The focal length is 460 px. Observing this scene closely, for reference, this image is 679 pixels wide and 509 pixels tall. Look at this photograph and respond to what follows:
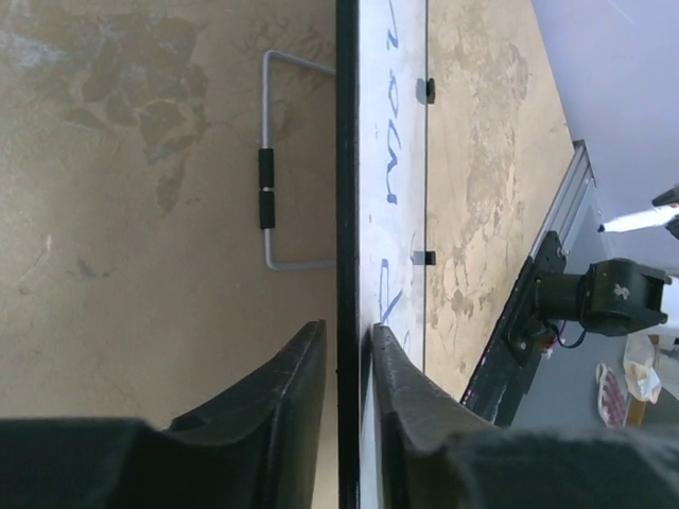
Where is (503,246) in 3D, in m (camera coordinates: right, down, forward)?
(0.206, -0.010, 0.559)

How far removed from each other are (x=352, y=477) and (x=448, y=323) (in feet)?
1.228

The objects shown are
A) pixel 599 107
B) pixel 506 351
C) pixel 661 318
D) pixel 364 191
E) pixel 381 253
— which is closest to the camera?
pixel 364 191

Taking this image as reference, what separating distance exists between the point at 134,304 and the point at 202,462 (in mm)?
242

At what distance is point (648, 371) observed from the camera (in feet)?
2.838

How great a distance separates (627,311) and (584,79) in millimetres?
369

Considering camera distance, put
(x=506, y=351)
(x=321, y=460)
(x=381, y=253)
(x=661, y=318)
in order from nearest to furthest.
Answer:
(x=381, y=253), (x=321, y=460), (x=661, y=318), (x=506, y=351)

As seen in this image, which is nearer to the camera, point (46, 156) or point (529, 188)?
point (46, 156)

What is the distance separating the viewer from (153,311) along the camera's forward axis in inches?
10.70

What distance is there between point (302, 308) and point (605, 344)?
71.0 centimetres

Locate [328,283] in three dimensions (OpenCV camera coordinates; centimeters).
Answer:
(-0.8, 2.3, 36.2)

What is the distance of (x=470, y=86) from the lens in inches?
19.66

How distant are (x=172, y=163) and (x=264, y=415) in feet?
0.767

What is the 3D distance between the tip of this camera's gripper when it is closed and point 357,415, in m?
0.032

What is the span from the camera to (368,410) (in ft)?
0.422

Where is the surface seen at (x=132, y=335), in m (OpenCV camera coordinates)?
(-0.116, 0.046, 0.264)

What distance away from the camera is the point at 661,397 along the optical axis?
1.358 m

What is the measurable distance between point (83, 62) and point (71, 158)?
0.168 feet

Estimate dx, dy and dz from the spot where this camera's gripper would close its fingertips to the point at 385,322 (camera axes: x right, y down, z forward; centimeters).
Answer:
(1.3, -0.2, 0.9)

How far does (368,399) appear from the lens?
0.128 metres

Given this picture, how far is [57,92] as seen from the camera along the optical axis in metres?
0.238

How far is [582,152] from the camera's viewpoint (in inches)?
28.71

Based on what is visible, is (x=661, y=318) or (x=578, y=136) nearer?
(x=661, y=318)

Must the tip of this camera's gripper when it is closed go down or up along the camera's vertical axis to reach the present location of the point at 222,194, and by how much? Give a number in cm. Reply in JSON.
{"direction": "up", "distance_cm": 6.4}

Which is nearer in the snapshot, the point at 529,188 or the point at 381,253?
the point at 381,253

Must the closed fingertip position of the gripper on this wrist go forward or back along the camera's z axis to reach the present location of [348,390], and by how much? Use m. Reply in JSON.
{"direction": "back", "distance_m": 0.026}

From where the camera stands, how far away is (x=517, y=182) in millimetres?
583
